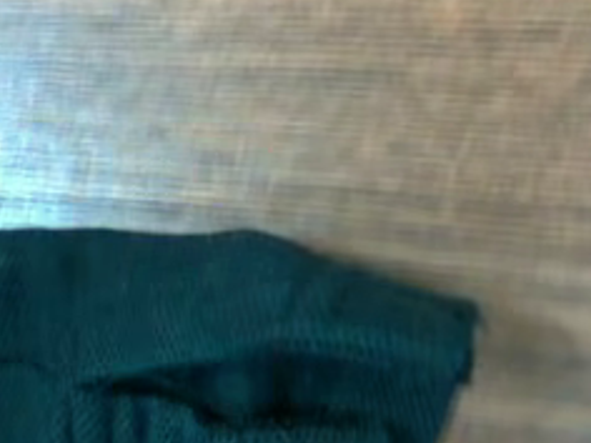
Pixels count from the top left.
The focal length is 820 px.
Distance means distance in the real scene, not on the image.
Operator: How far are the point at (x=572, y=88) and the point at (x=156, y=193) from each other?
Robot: 54 mm
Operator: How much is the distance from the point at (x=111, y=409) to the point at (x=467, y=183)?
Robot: 54 mm
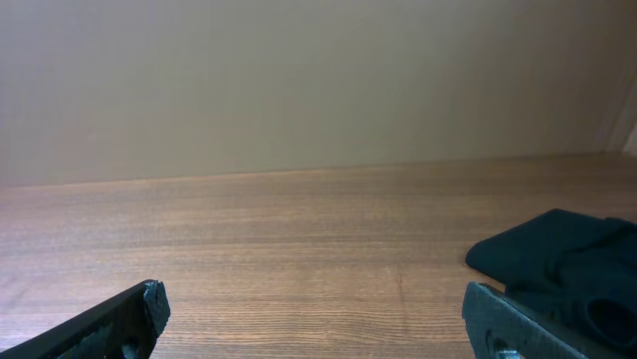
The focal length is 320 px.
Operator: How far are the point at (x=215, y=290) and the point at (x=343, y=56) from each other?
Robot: 400 mm
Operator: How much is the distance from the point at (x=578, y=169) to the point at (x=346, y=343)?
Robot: 522 mm
